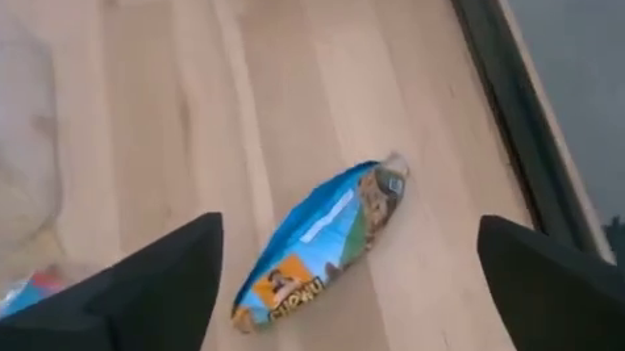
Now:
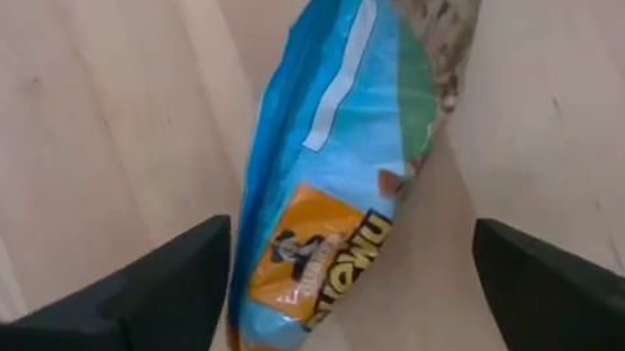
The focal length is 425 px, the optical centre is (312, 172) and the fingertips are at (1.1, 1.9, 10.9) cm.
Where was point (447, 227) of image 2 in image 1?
[364, 315]
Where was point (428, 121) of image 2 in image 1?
[355, 250]
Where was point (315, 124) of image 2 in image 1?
[308, 232]
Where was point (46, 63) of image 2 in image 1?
[176, 202]
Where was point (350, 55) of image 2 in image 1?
[334, 210]
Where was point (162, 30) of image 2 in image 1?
[239, 195]
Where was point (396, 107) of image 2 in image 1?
[345, 238]
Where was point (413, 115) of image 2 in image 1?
[350, 244]
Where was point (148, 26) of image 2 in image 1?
[232, 192]
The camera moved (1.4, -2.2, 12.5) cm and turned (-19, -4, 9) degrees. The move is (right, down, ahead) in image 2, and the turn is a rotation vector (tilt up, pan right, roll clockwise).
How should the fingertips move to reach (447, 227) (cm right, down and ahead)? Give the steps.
Same point in image 1: (364, 315)
Lens distortion: small
With the camera's turn undone = (364, 315) rotated by (19, 4, -9) degrees = (401, 159)
Parallax in y = 159 - 227 = -68 px
Pixels from centre = 159 - 172 = -13 px
Depth = (focal length · move down - pixels from centre · move ahead) / parallax = (425 · (-2.2) - (-13) · 12.5) / (-68) = (-935 - (-162.5)) / (-68) = -772.5 / (-68) = 11.4 cm
Right of the camera = (x - centre x) · depth / focal length = (447 - 312) · 11.4 / 425 = 3.6 cm
Down from the camera = (y - centre y) · depth / focal length = (227 - 172) · 11.4 / 425 = 1.5 cm
Offset = (right, down, depth) - fingertips = (3.6, 1.5, 11.4) - (1.1, 1.9, 10.9) = (2.5, -0.4, 0.5) cm
Between the fingers? maybe
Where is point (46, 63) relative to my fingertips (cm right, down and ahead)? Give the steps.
Same point in image 1: (176, 202)
Lens distortion: small
With the camera's turn undone = (176, 202) rotated by (19, 4, -9) degrees = (201, 79)
Parallax in x = 201 - 46 = 155 px
Pixels from centre = 201 - 312 = -111 px
Depth = (focal length · move right - pixels from centre · move ahead) / parallax = (425 · 1.4 - (-111) · 12.5) / 155 = (595 - (-1387.5)) / 155 = 1982.5 / 155 = 12.8 cm
Right of the camera = (x - centre x) · depth / focal length = (46 - 312) · 12.8 / 425 = -8.0 cm
Down from the camera = (y - centre y) · depth / focal length = (63 - 172) · 12.8 / 425 = -3.3 cm
Offset = (right, down, depth) - fingertips = (-8.0, -3.3, 12.8) - (1.1, 1.9, 10.9) = (-9.1, -5.2, 1.9) cm
Between the fingers? no
